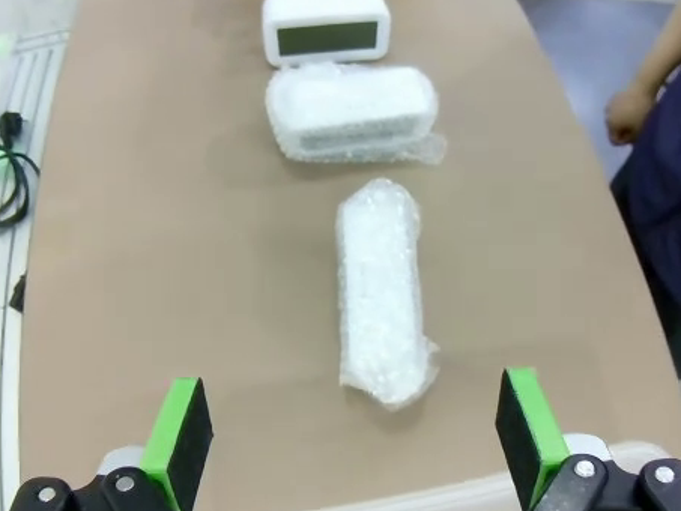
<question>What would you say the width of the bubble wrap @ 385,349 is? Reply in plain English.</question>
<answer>In reality, the bubble wrap @ 385,349 is 5.8 centimetres wide.</answer>
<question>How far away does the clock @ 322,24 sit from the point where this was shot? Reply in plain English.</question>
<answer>In camera coordinates, the clock @ 322,24 has a depth of 55.2 centimetres.</answer>
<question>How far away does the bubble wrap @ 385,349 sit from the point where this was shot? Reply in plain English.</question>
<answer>The bubble wrap @ 385,349 lies at roughly 36.8 centimetres from the camera.</answer>
